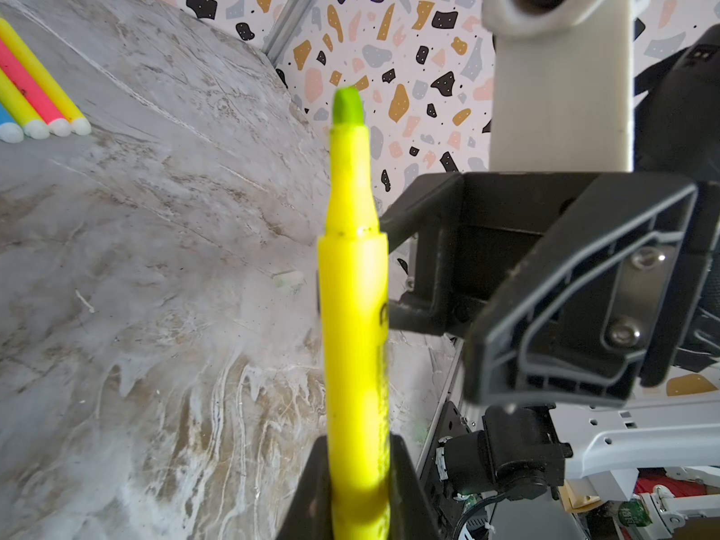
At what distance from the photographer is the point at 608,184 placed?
90mm

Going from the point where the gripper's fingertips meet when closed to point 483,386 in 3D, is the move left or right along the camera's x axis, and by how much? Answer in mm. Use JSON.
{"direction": "right", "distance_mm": 23}

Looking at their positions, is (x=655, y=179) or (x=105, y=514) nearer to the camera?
(x=655, y=179)

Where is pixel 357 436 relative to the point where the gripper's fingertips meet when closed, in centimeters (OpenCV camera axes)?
(-0.1, -2.3, -3.0)

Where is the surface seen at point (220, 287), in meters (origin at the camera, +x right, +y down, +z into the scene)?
(-0.135, 0.016, 0.297)

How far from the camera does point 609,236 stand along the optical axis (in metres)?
0.072

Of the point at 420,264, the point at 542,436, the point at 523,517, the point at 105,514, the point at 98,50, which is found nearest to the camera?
the point at 420,264

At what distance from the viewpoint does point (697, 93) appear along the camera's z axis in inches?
5.31

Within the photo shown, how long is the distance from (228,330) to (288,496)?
0.141 meters

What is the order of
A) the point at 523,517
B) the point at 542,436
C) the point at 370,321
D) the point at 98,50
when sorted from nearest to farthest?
the point at 370,321 < the point at 542,436 < the point at 98,50 < the point at 523,517

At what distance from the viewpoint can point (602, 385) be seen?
89 millimetres

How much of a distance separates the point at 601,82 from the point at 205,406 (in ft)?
0.936

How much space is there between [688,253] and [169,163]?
1.301 feet

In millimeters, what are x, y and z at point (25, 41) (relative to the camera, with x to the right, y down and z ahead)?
(-297, -190, 284)

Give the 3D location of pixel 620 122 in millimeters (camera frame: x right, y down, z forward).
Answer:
(87, -46, 102)

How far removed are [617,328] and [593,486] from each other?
2.529ft

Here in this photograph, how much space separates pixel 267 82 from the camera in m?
0.601

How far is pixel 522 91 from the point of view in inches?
4.56

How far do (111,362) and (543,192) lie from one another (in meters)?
0.268

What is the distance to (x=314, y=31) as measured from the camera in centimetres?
66.9

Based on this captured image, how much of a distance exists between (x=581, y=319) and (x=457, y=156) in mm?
571

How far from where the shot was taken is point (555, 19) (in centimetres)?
9.3

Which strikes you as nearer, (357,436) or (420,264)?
(357,436)

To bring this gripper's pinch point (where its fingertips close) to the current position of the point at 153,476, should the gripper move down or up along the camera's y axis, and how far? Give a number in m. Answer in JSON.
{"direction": "down", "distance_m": 0.069}

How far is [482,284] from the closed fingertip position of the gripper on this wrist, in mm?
83

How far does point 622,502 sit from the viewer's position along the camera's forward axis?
702 millimetres

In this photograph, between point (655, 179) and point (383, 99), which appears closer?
point (655, 179)
